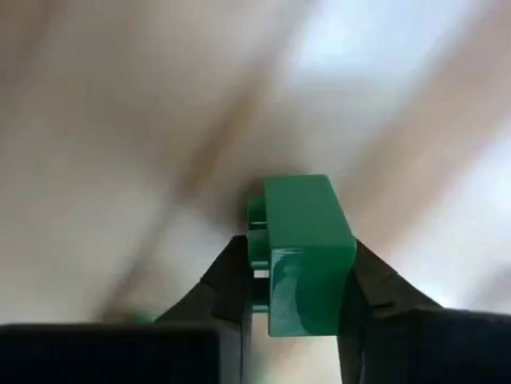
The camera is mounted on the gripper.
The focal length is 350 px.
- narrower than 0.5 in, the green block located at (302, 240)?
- no
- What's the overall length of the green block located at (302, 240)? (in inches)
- 1.8 in
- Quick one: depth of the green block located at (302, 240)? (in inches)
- 3.0 in
